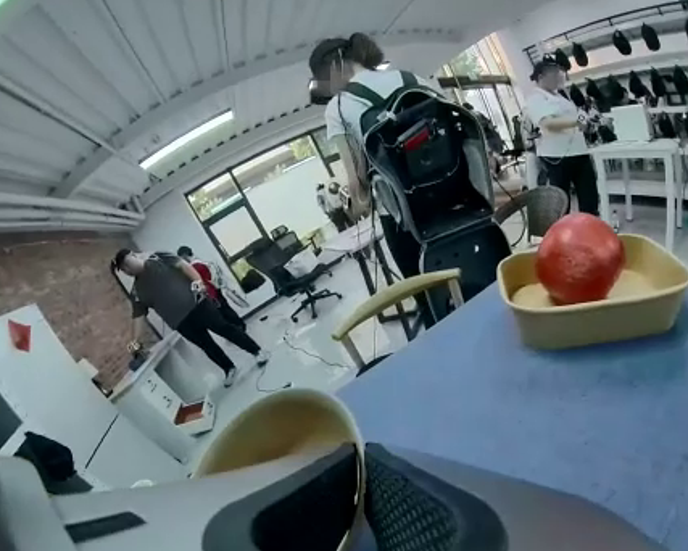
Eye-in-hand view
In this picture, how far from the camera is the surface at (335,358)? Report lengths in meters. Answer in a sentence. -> I'd say 1.81 m.
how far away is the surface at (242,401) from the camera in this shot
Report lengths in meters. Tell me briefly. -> Around 1.84 m.
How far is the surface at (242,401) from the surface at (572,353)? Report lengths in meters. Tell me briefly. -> Around 2.25 m, point to point.
